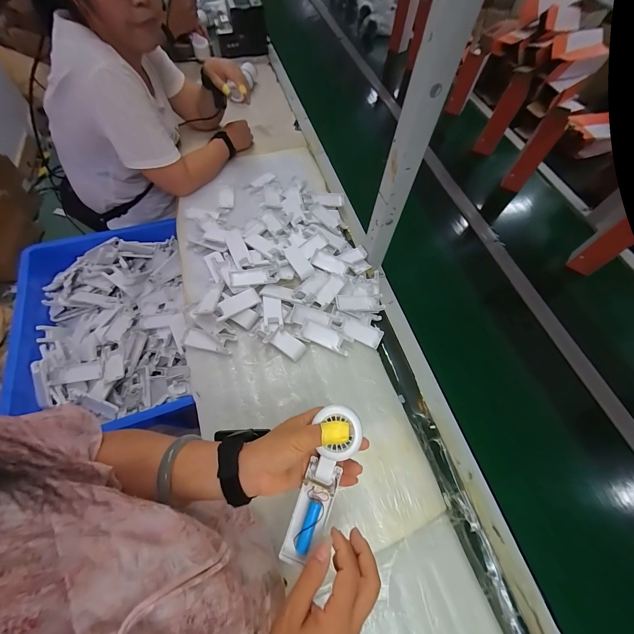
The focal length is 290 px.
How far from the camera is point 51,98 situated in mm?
641

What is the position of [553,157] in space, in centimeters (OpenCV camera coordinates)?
(82.4, -55.6, 101.5)

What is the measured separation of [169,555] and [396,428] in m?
0.396

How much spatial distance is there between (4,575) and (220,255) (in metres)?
0.570

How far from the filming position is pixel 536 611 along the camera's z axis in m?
0.425

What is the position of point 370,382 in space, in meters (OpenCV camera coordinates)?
(0.103, 0.127, 0.561)

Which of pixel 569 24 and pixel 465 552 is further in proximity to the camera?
pixel 569 24

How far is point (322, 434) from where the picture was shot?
30.5cm

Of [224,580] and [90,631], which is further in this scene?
[224,580]

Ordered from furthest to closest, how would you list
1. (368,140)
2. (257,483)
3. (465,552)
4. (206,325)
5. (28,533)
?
1. (368,140)
2. (206,325)
3. (465,552)
4. (257,483)
5. (28,533)

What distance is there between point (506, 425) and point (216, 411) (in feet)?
2.244

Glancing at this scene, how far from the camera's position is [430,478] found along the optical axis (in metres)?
0.489

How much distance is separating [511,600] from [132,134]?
1.126 meters

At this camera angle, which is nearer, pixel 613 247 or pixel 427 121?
pixel 427 121

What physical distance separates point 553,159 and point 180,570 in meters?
1.434

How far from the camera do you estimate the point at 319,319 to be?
0.607 meters

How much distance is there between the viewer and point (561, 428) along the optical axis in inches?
26.56

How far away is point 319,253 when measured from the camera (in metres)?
0.668

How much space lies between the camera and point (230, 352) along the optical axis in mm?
575

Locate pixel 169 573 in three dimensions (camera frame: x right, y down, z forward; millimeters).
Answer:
(-106, 185, 211)

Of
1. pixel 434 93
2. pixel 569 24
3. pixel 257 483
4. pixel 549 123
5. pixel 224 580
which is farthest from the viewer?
pixel 569 24

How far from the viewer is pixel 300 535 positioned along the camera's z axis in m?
0.313

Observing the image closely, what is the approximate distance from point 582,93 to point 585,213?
0.533 m
